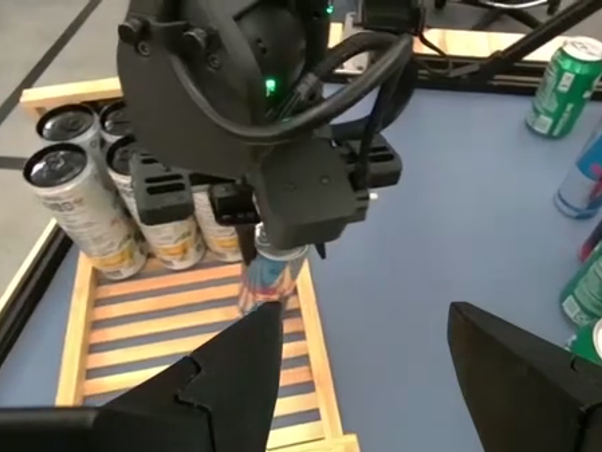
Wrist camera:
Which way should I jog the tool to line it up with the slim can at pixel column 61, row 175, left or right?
It's left for the slim can at pixel column 61, row 175.

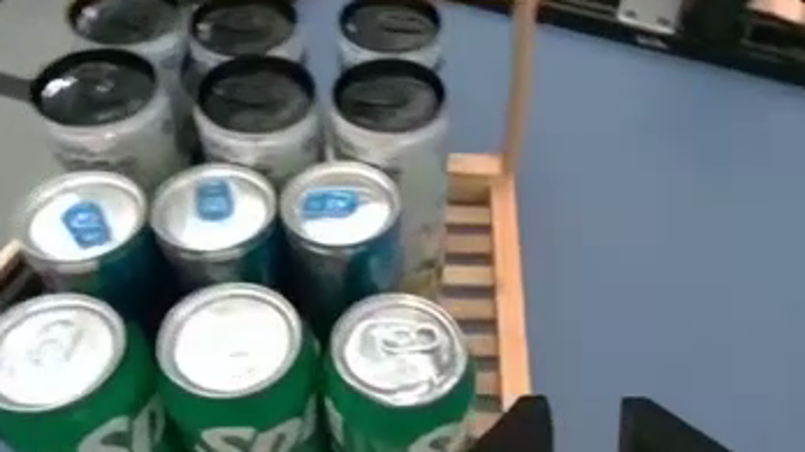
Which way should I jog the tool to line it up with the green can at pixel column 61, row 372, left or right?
It's left for the green can at pixel column 61, row 372.

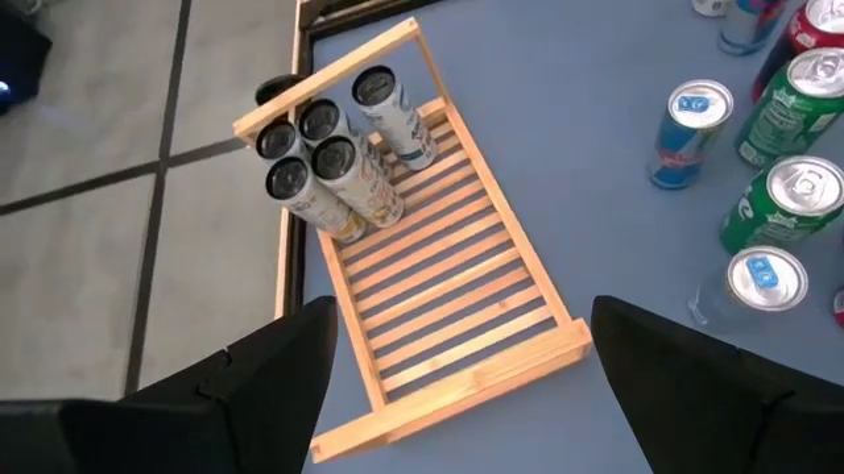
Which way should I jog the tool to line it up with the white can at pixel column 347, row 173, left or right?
It's left for the white can at pixel column 347, row 173.

